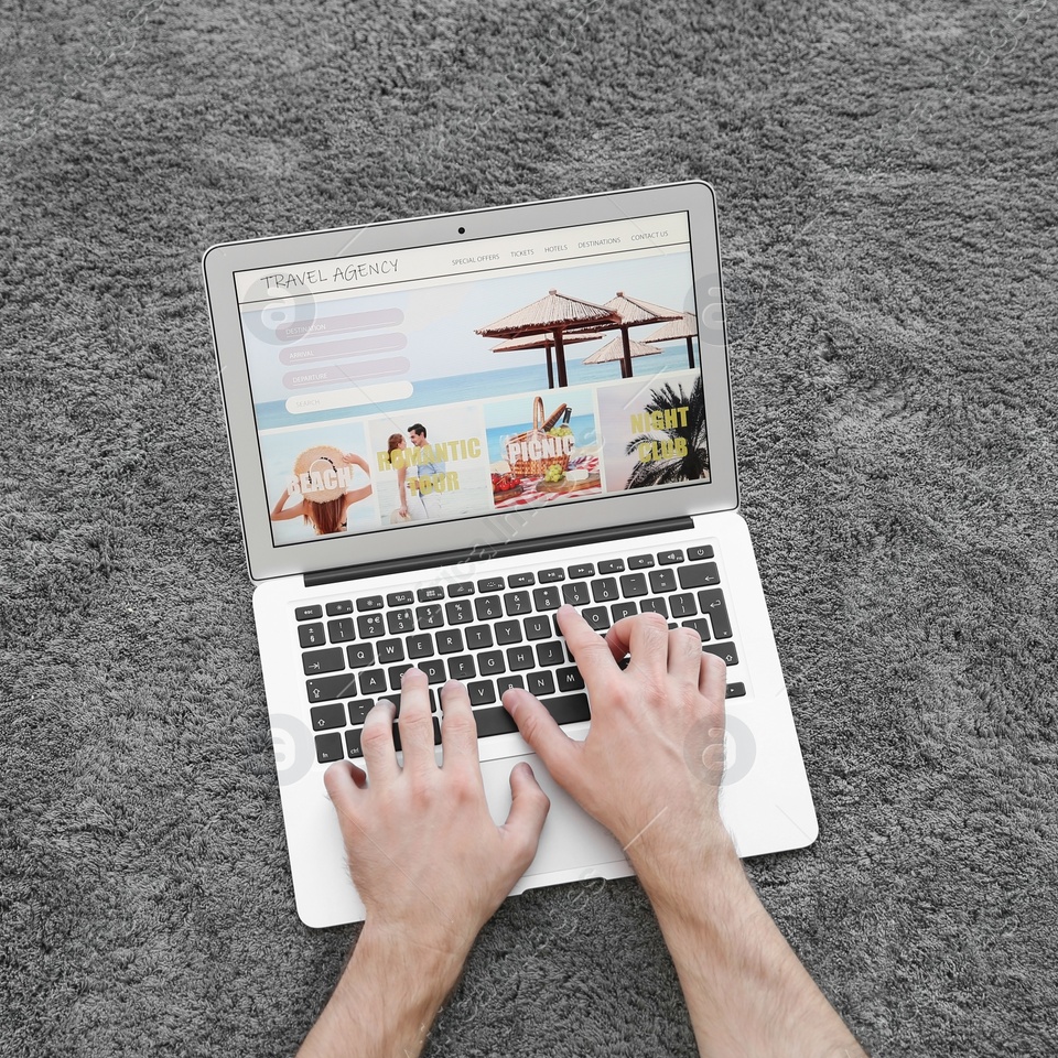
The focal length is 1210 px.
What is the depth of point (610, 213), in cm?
75.4
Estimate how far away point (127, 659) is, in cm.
83.4
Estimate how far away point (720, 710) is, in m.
0.770
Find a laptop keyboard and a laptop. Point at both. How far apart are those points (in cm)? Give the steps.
Laptop keyboard: at (496, 636), depth ~ 78.9 cm
Laptop: at (492, 495), depth ~ 78.2 cm
Gap in the image plane ~ 9.2 cm
Depth gap = 78.9 - 78.2 = 0.7 cm
Distance = sqrt(gap in the image plane**2 + depth gap**2) = sqrt(9.2**2 + 0.7**2) = 9.2 cm
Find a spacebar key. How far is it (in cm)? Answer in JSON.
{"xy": [552, 704], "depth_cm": 78.5}
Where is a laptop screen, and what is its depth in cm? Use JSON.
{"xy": [474, 375], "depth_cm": 76.2}
